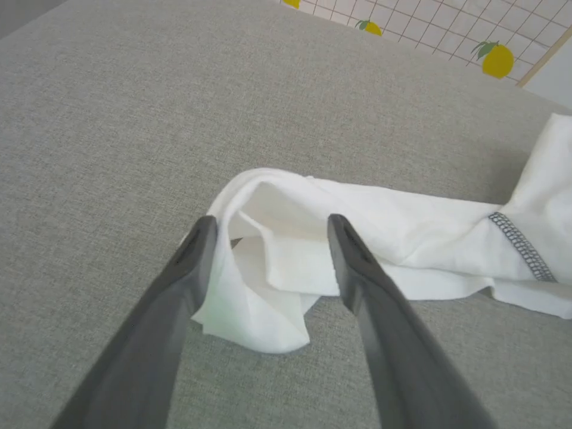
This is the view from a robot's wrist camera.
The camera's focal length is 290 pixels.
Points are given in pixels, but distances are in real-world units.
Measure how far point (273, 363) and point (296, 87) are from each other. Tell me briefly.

~21.3 centimeters

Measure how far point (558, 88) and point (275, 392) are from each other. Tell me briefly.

~128.1 centimeters

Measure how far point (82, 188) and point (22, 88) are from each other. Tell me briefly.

~11.7 centimeters

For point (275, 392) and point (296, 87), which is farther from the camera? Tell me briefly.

Point (296, 87), I'd say.

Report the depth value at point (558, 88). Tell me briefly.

Roughly 94.2 centimeters.

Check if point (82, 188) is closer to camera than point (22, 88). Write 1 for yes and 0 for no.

1

